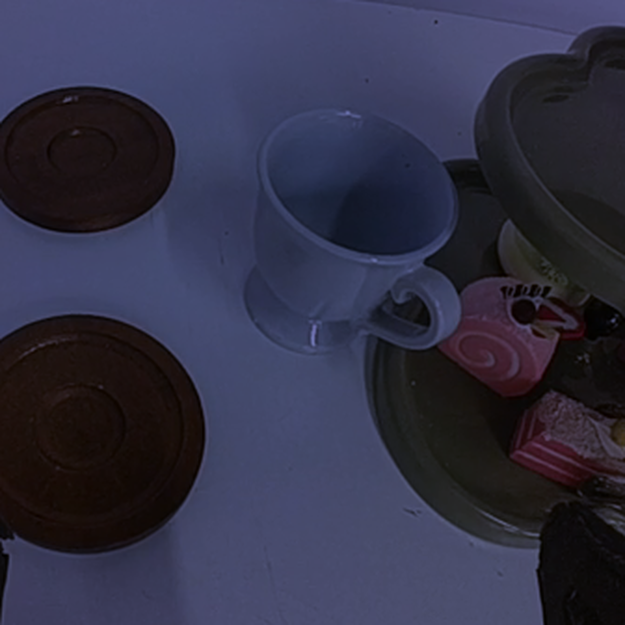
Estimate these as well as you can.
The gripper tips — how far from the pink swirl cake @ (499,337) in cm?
~22.6 cm
